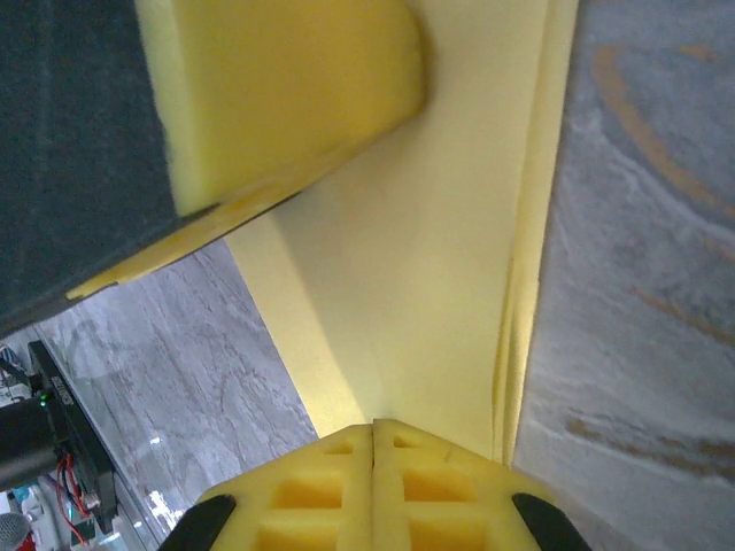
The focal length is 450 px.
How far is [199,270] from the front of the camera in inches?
5.68

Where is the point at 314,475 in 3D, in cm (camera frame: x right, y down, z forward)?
(-0.9, 3.2, 7.1)

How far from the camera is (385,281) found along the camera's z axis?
0.08m

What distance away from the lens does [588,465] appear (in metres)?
0.07

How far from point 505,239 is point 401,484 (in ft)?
0.13

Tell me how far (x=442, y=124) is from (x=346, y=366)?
55 mm

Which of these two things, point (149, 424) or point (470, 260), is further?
point (149, 424)

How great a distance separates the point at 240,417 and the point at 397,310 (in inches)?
3.40

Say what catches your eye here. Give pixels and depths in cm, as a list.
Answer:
- paper [435, 277]: 7.5 cm

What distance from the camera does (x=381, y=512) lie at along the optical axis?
0.197ft

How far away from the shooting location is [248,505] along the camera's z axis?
0.06 metres

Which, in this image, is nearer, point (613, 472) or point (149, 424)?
point (613, 472)

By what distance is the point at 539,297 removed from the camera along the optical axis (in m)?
0.07

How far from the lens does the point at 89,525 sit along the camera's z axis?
0.35 metres

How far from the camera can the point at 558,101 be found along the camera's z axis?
0.06 meters

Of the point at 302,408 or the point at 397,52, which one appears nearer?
the point at 397,52

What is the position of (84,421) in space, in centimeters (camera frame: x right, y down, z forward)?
(-21.5, 11.0, 33.6)
